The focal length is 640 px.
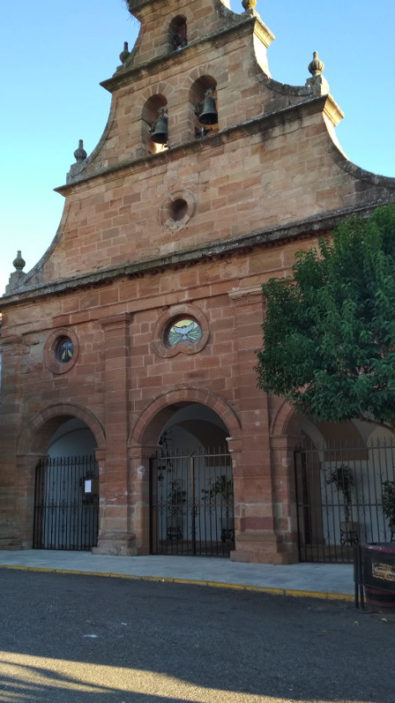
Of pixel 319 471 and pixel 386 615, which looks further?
pixel 319 471

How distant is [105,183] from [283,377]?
9.46 meters

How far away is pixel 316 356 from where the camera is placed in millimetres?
8571

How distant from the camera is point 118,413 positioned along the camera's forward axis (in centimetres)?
1460

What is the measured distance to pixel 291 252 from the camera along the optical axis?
13.0 meters

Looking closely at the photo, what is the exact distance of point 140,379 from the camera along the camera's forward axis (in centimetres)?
1466

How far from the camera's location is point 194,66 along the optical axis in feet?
51.1

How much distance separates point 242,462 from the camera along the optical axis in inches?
505

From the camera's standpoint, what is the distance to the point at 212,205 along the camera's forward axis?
47.5 feet

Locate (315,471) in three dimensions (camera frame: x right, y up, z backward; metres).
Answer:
(3.25, -3.31, -17.62)

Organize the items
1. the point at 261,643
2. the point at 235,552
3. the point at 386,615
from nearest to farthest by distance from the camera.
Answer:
the point at 261,643 → the point at 386,615 → the point at 235,552

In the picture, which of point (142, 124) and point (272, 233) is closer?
point (272, 233)

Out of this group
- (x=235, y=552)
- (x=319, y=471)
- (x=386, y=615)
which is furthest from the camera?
(x=319, y=471)

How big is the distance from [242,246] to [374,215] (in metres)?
4.93

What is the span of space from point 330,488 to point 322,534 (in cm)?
135

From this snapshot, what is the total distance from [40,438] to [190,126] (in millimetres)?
8573

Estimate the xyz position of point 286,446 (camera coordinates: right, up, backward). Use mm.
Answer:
(1726, -1855, -12448)

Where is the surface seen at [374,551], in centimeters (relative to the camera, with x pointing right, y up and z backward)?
(221, -250, -796)

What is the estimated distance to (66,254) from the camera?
658 inches

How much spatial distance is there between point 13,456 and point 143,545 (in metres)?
4.34

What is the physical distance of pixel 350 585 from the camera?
977cm

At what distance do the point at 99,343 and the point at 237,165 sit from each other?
17.2ft

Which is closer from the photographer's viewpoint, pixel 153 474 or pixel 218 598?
pixel 218 598
